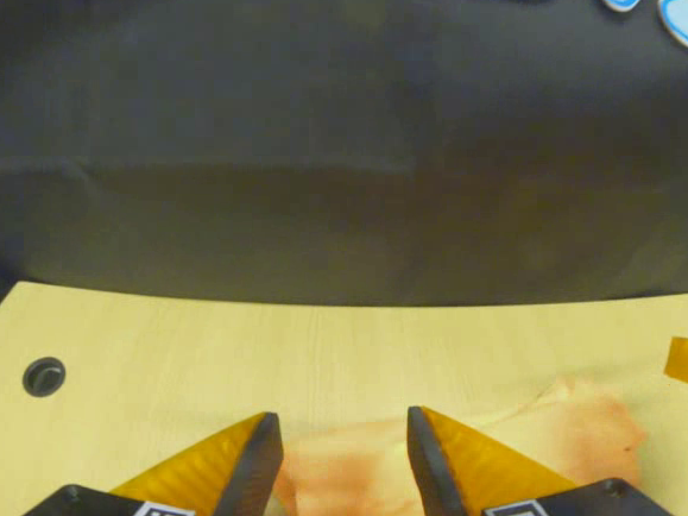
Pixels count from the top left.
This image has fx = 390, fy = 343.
Q: From pixel [113, 243], how far is the light wood table at [157, 371]?
A) 542 mm B) 168 mm C) 94 mm D) 302 mm
A: B
Q: Which is the more faraway one, pixel [36, 199] or pixel [559, 105]?
A) pixel [36, 199] B) pixel [559, 105]
A: A
Q: What's the z-distance of the light wood table at [157, 371] from the camera?
A) 193 mm B) 346 mm
A: B
Q: Pixel [390, 284] or pixel [517, 37], farther from camera?
A) pixel [390, 284] B) pixel [517, 37]
A: A
Q: Depth reading at pixel [113, 243]?
A) 193 mm B) 100 mm C) 51 mm D) 373 mm
A: D
